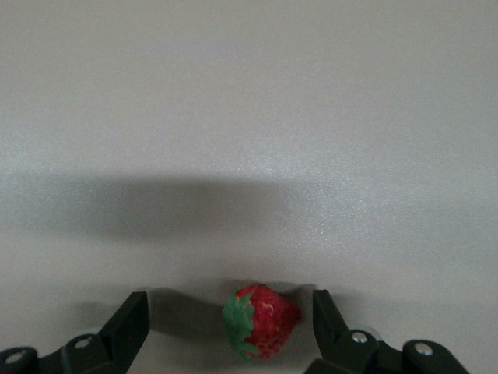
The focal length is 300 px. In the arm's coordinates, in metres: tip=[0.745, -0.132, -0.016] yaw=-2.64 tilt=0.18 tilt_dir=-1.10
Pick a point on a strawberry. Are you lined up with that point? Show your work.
Strawberry: at (260, 317)
Going straight down, the gripper lands at: (231, 297)
Offset right in the picture ≈ 0.014 m
Offset up in the picture ≈ 0.003 m
Picture right, in the arm's axes = (cos(yaw), sin(yaw)) = (cos(-2.64), sin(-2.64)) = (-0.877, -0.481)
Picture up, in the arm's axes = (-sin(yaw), cos(yaw)) = (0.481, -0.877)
Move = offset right · picture right + offset up · picture up = 0.014 · (-0.877, -0.481) + 0.003 · (0.481, -0.877) = (-0.011, -0.009) m
Target = tip + move = (0.745, -0.132) + (-0.011, -0.009) = (0.734, -0.141) m
Distance to move = √((-0.011)² + (-0.009)²) = 0.014 m
Lined up (within 0.02 m)? 0.014 < 0.02, so yes
